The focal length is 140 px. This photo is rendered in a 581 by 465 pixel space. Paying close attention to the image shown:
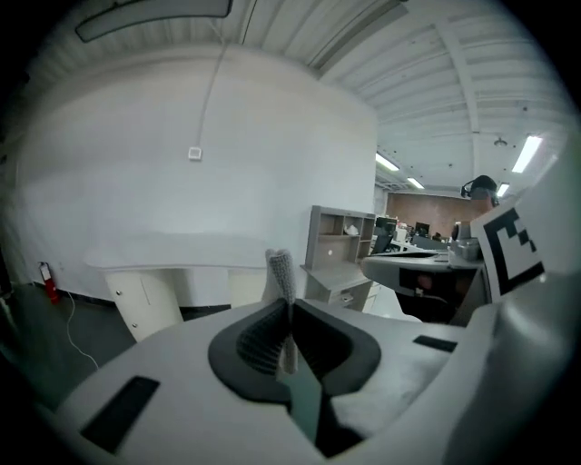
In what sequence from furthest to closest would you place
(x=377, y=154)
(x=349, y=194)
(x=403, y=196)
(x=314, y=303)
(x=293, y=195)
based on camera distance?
(x=403, y=196), (x=377, y=154), (x=349, y=194), (x=293, y=195), (x=314, y=303)

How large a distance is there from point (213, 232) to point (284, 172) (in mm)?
768

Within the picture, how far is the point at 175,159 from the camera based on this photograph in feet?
2.55

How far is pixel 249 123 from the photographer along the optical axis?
92.0 centimetres

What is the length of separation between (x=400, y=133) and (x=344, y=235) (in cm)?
238.6

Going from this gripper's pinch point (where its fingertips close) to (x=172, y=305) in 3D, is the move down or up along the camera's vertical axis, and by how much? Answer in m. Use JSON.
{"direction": "down", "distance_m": 0.429}

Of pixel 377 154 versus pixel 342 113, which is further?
pixel 377 154

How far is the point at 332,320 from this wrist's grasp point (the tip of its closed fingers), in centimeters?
4.2

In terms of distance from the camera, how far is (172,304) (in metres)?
0.66

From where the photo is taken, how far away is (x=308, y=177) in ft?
4.04

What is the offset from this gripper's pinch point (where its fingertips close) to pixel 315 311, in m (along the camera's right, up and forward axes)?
(0.009, 0.000, -0.027)

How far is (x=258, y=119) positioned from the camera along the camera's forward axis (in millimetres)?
938

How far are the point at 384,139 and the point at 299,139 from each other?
2.37 m

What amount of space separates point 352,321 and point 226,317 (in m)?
0.08

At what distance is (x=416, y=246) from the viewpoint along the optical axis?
7.987 feet

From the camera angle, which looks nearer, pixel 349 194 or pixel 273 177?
pixel 273 177

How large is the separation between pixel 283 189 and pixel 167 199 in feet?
3.07

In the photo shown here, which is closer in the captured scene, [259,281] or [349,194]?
[259,281]

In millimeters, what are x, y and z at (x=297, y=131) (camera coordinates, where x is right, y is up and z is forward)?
(74, 919, 1090)

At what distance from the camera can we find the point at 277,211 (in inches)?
46.40

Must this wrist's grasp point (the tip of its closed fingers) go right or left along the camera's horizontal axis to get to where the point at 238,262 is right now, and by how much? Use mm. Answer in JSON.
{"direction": "left", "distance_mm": 232}

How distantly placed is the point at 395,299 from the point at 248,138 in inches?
117.80

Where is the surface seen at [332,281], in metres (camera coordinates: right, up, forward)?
(0.370, -0.429, 1.104)

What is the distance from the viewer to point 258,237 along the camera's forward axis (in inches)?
45.50

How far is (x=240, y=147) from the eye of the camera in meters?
0.94

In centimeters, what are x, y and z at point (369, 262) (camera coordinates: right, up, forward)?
(10.5, -4.0, 16.5)

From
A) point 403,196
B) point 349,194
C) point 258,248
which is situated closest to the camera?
point 258,248
